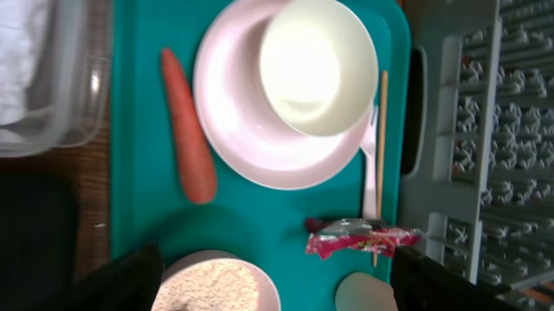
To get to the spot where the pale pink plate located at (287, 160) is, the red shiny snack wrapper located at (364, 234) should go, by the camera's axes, 75 millimetres left, 73 millimetres up and 8 millimetres forward.
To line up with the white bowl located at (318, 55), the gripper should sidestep right.
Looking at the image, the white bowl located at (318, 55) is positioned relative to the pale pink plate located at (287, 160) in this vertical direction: up.
